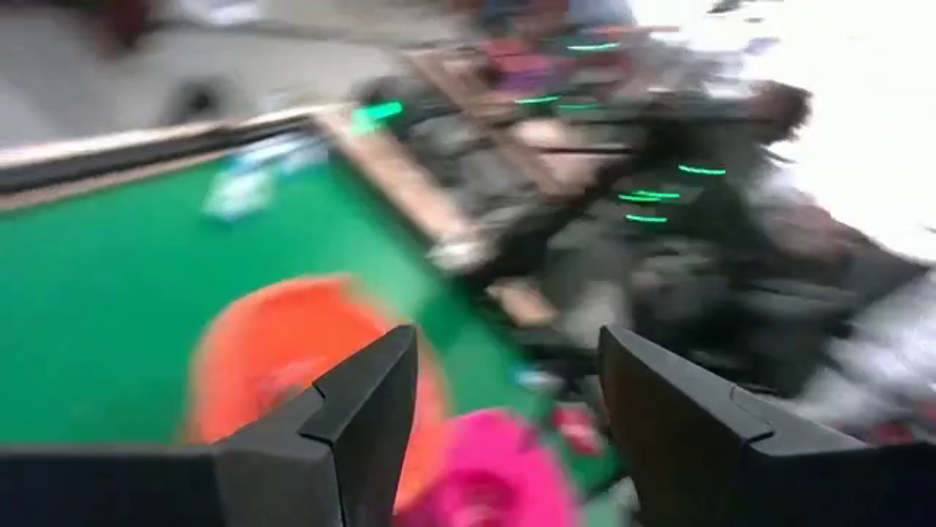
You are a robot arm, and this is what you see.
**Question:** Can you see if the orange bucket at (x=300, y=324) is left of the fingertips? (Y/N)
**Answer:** Y

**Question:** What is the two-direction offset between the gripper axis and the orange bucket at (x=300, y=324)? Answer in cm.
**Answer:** left: 13.9 centimetres / down: 10.6 centimetres

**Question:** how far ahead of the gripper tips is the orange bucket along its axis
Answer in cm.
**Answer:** 22.4 centimetres

